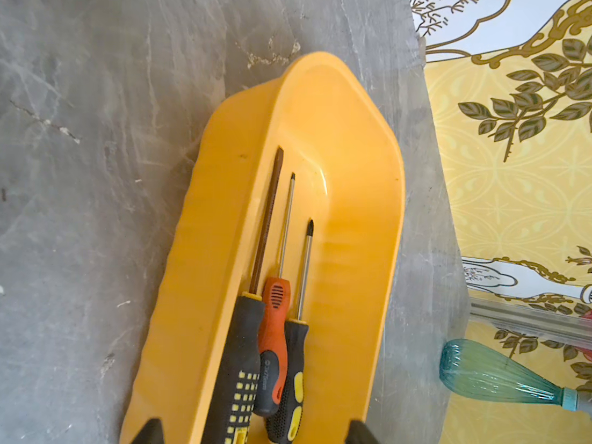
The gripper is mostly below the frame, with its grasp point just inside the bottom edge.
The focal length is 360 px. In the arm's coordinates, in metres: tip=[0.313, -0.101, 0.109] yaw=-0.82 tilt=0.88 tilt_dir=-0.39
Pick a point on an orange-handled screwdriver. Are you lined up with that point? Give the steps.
Orange-handled screwdriver: at (276, 287)
Where the gripper would land if it went straight down: (79, 331)
Offset right in the picture: about 0.135 m
Offset up in the picture: about -0.007 m (as if seen from straight overhead; perspective puts the point's pixel above the landing spot)
Picture right, in the arm's axes = (cos(yaw), sin(yaw)) = (cos(-0.82), sin(-0.82)) = (0.682, -0.731)
Picture up, in the arm's axes = (-sin(yaw), cos(yaw)) = (0.731, 0.682)
Move = offset right * picture right + offset up * picture up = 0.135 * (0.682, -0.731) + (-0.007) * (0.731, 0.682) = (0.087, -0.103) m
Target = tip + move = (0.313, -0.101) + (0.087, -0.103) = (0.400, -0.204) m
Distance to move = sqrt(0.087^2 + (-0.103)^2) = 0.135 m
Lined up (within 0.02 m)? 0.135 >= 0.02, so no
